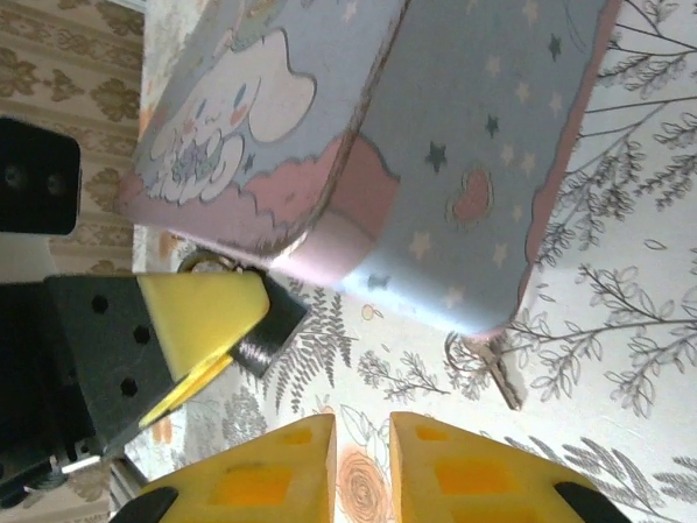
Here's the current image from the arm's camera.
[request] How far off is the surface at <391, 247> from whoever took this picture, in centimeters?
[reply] The depth is 9.6 cm.
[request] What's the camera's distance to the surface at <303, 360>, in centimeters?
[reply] Depth: 27.7 cm.
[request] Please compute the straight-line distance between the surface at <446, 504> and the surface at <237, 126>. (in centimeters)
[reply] ~10.9 cm
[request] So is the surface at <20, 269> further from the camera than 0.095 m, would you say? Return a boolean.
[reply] True
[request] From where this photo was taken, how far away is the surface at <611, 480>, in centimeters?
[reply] 13.7 cm from the camera.
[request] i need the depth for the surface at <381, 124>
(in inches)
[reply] Maybe 3.5 in.
